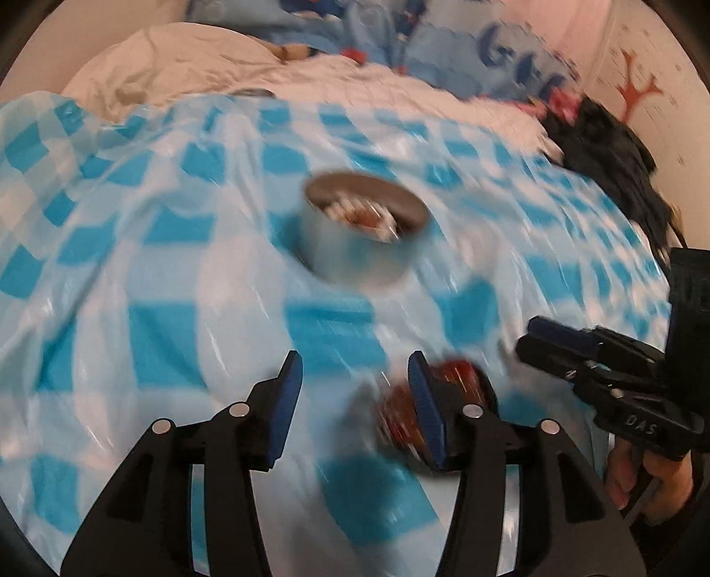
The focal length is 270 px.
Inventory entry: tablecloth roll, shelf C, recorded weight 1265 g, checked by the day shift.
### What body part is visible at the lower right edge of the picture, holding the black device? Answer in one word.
Hand

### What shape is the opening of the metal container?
Round

### Estimate the distance from the camera to the round silver metal tin at (362, 235). Report lengths in millimetres. Leave out the unit.
164

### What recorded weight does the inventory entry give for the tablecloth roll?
1265 g

### From this vantage point, how far off is the spot at pixel (304, 216)? Report lengths in millimetres. Leave out the unit.
179

### Depth of the spot at pixel (349, 62) from the viewer? Report lengths in millimetres. Leave out the unit.
658

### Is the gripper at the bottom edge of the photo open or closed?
Open

